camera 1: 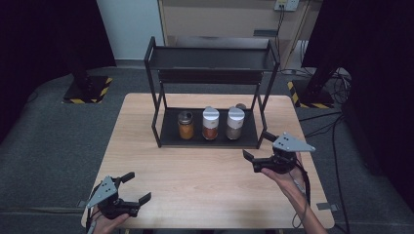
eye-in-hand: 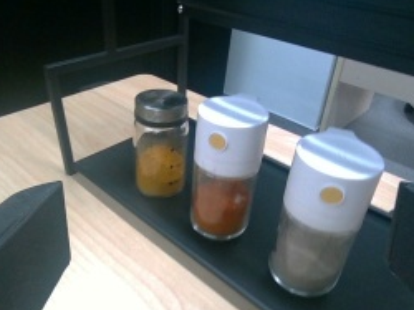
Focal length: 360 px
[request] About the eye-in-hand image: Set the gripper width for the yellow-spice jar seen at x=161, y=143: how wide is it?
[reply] about 58mm
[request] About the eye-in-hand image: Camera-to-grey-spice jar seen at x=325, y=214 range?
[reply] about 268mm
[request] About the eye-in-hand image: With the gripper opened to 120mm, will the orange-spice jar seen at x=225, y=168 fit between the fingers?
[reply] yep
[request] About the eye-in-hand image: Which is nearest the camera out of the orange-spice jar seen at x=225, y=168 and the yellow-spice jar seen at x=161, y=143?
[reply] the orange-spice jar
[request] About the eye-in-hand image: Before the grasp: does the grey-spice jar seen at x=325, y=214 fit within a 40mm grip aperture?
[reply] nope
